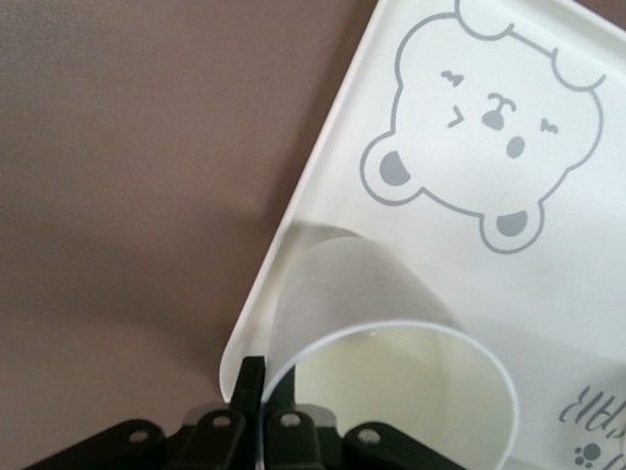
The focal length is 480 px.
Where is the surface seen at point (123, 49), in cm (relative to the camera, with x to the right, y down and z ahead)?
(-7.4, -7.2, 17.9)

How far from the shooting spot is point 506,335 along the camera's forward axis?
9.27 inches

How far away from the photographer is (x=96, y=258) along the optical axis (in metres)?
0.20

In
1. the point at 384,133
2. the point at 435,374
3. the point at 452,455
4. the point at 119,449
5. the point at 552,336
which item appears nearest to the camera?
the point at 119,449

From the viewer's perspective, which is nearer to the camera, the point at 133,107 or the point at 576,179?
the point at 133,107

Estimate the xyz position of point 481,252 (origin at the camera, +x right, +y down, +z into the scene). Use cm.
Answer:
(7.8, 0.8, 22.2)

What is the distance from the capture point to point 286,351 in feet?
0.43

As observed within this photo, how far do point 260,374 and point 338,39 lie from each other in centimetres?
13.3

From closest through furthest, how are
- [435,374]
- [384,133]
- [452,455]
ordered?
[452,455]
[435,374]
[384,133]

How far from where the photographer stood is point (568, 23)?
7.82 inches

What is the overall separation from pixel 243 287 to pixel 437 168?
100mm

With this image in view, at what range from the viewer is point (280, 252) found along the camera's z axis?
203mm

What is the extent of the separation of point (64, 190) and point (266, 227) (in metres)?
0.08

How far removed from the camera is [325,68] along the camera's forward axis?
0.19m

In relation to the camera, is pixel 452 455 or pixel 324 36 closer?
pixel 452 455

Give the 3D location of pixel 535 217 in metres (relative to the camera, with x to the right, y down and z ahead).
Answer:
(0.102, -0.008, 0.221)

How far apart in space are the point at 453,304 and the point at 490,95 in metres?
0.10

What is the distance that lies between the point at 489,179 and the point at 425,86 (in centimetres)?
5.1

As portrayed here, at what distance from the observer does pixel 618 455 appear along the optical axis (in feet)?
0.87

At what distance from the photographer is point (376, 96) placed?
0.642 ft

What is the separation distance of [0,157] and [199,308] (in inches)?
3.96

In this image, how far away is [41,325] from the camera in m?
0.20
